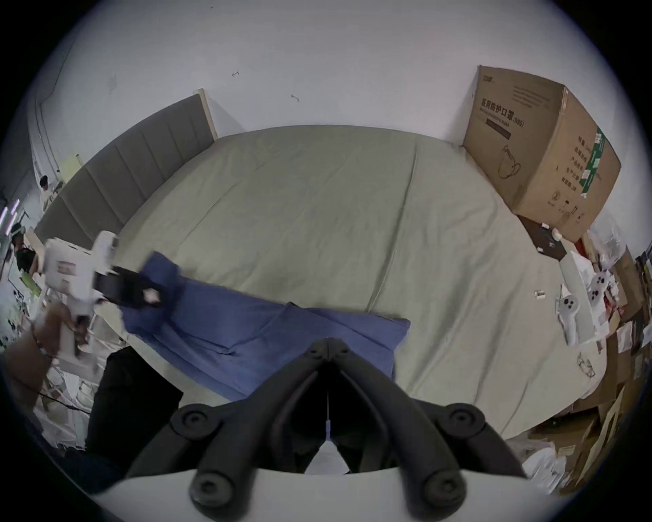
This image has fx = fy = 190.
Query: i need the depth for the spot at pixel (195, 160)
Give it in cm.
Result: 77.6 centimeters
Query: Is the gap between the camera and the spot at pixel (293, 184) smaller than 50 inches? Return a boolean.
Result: true
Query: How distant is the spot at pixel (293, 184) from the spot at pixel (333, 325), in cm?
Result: 40.3 centimeters
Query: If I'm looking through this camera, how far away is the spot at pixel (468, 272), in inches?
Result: 12.1 inches
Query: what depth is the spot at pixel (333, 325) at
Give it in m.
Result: 0.260 meters
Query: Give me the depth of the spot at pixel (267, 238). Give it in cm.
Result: 38.7 centimeters
